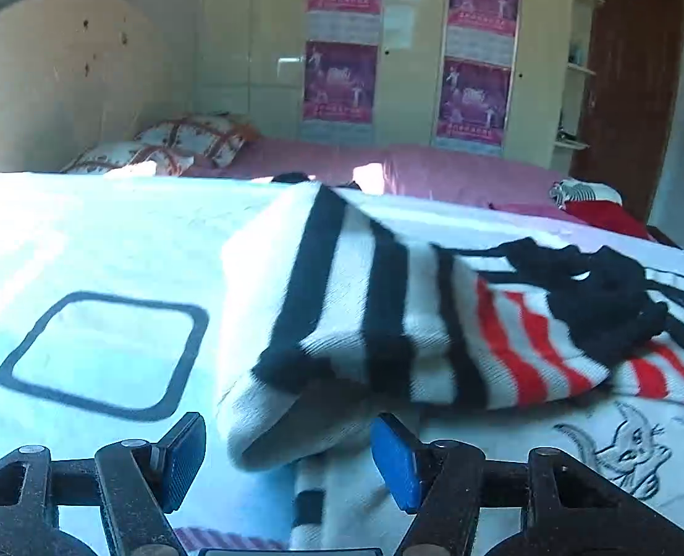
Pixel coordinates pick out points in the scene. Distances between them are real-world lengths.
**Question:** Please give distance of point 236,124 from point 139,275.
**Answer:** approx. 162.8 cm

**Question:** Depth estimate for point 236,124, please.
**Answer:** approx. 178.2 cm

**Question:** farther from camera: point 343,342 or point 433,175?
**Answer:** point 433,175

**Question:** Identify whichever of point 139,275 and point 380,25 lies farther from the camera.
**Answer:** point 380,25

